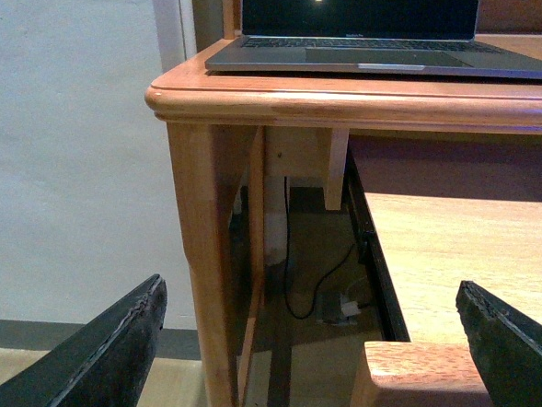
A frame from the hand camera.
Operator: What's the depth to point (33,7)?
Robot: About 54 centimeters
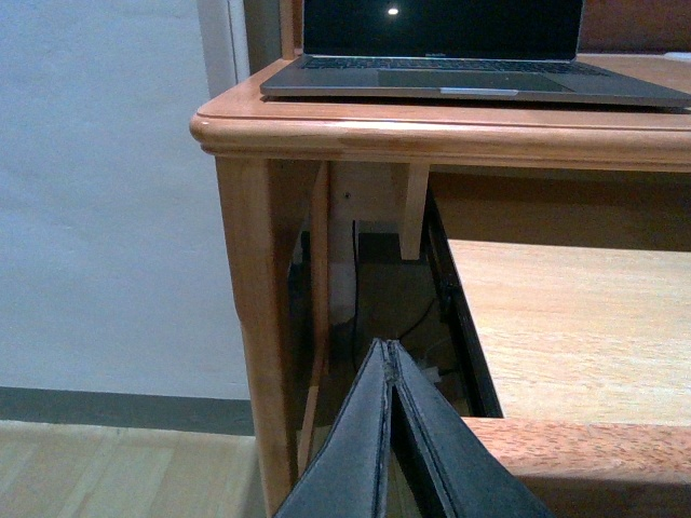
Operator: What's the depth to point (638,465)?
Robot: About 14 centimeters
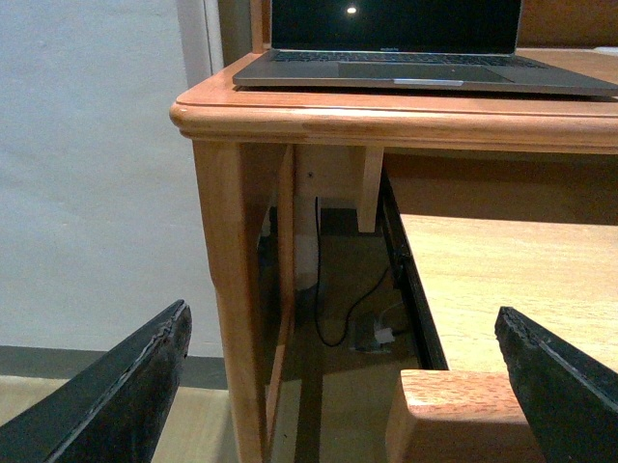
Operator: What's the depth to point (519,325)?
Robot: About 9 centimeters
